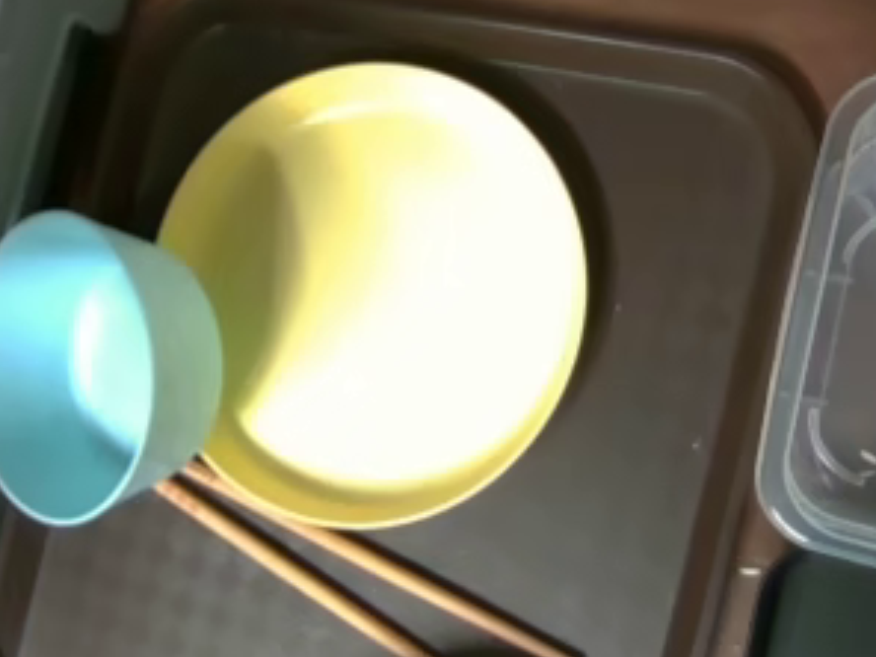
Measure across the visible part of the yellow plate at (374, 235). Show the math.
Actual size ~ 18.5 cm
Opposite edges: (335, 68), (429, 514)
Size in pixels = sqrt((429 - 335)**2 + (514 - 68)**2) = 456 px
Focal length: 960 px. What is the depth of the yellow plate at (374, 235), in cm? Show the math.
Distance = focal length * actual size / size in pixels = 960 * 18.5 / 456 = 38.9 cm
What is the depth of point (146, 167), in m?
0.437
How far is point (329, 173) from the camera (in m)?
0.408
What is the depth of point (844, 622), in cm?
34.2
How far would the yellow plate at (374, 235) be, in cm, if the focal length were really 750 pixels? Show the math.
Distance = focal length * actual size / size in pixels = 750 * 18.5 / 456 = 30.4 cm
